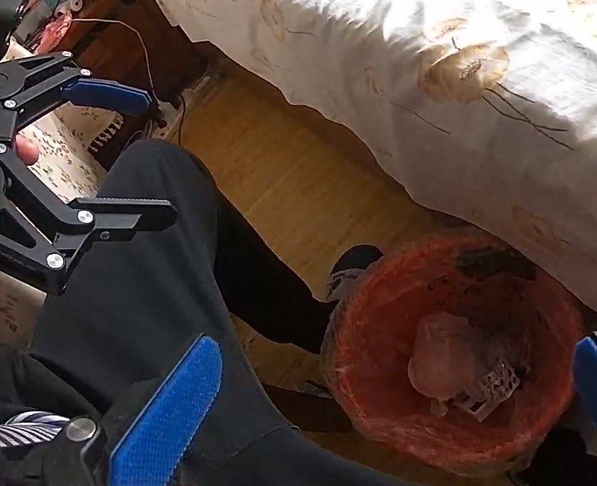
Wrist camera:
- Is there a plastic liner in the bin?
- Yes, a reddish one.
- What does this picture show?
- A view down past black gripper fingers with blue pads shows a person's dark-trousered leg, a lined bin with some trash in it, and a bed with a floral cover over a wooden floor.
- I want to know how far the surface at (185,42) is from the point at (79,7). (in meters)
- 0.405 metres
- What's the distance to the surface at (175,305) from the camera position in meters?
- 0.367 metres
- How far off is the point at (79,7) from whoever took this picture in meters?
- 1.157 metres
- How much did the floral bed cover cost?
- I can't tell from the photo.
